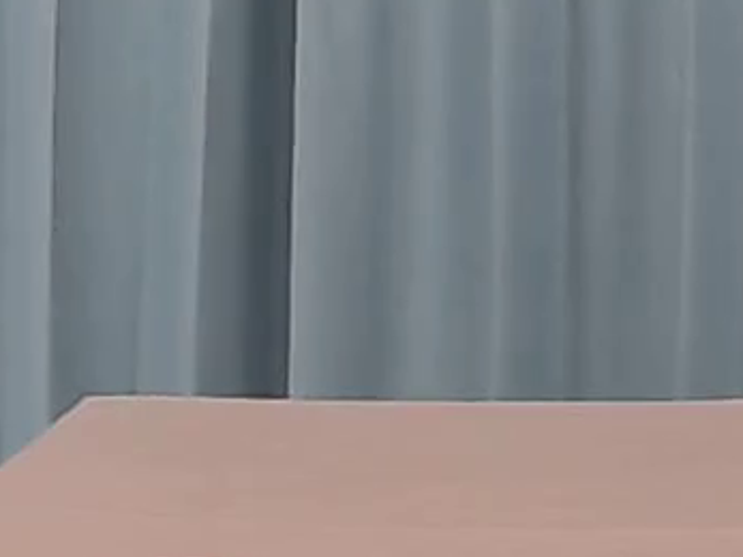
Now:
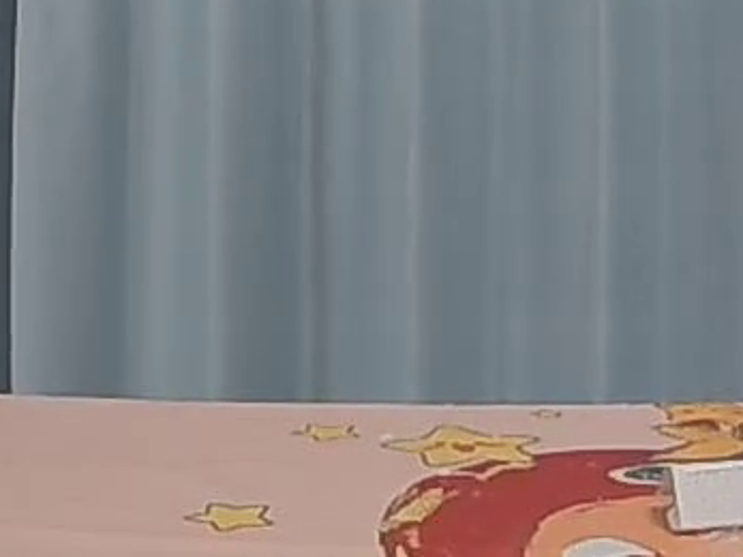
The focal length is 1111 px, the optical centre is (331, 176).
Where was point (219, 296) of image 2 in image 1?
[500, 300]
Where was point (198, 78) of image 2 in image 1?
[473, 82]
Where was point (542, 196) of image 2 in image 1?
out of view
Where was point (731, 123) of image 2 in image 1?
out of view
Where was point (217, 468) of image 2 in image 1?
out of view
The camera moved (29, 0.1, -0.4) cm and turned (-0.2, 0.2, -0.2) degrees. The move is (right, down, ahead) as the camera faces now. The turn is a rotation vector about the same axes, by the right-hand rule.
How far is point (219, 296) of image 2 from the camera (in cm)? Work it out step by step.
Match in image 1: (500, 300)
Lens distortion: small
With the camera's turn undone = (500, 300) rotated by (0.2, -0.2, 0.2) degrees = (496, 297)
Parallax in x = 496 - 219 = 277 px
Pixels from centre = 496 - 331 = 165 px
Depth = (focal length * move right - pixels from centre * move ahead) / parallax = (1111 * 29 - 165 * (-0.4)) / 277 = (32219 - (-66)) / 277 = 32285 / 277 = 116.6 cm
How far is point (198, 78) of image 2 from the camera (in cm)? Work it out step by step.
Match in image 1: (473, 82)
Lens distortion: small
With the camera's turn undone = (473, 82) rotated by (0.2, -0.2, 0.2) degrees = (469, 79)
Parallax in x = 469 - 198 = 271 px
Pixels from centre = 469 - 331 = 138 px
Depth = (focal length * move right - pixels from centre * move ahead) / parallax = (1111 * 29 - 138 * (-0.4)) / 271 = (32219 - (-55.2)) / 271 = 32274.2 / 271 = 119.1 cm
